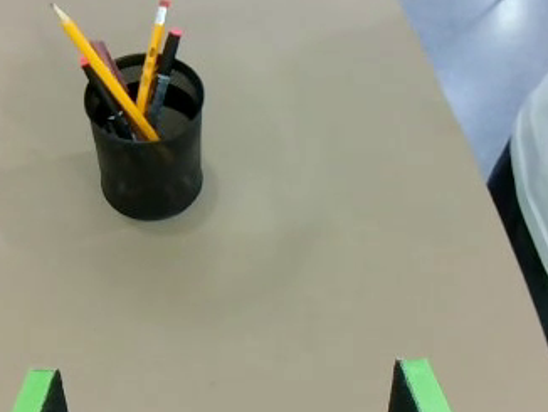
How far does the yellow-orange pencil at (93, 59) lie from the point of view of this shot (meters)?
The depth is 0.383 meters.
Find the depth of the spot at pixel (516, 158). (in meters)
0.666 meters or so.
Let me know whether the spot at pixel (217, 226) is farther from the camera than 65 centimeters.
No.
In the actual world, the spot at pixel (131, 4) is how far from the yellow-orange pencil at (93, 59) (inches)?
Straight line: 9.6 inches.
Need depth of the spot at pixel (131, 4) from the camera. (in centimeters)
59.8 centimeters, roughly.
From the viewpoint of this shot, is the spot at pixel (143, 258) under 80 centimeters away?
Yes.
